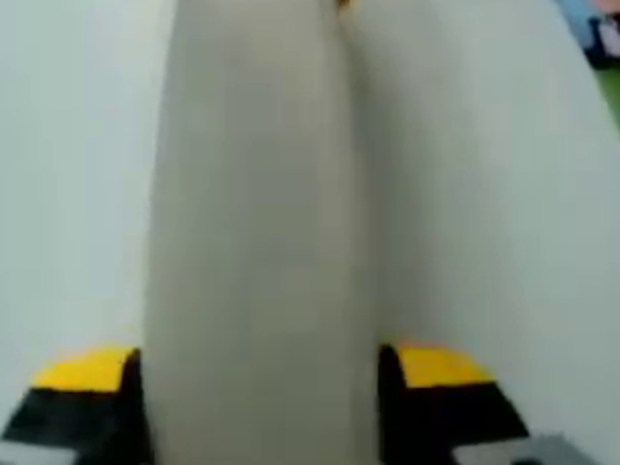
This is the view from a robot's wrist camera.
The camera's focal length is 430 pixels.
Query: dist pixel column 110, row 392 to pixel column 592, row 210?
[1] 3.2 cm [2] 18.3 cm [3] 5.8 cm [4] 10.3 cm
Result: 2
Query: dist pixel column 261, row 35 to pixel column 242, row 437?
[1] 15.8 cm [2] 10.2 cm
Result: 2
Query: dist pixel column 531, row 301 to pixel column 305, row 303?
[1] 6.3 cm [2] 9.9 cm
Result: 2
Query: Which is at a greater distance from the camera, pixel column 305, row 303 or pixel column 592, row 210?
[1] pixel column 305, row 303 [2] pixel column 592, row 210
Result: 2
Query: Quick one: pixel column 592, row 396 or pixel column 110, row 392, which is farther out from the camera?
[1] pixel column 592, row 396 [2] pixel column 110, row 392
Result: 1
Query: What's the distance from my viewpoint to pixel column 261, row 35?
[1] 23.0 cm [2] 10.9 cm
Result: 2
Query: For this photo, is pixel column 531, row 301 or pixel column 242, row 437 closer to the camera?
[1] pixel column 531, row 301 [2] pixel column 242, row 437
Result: 2
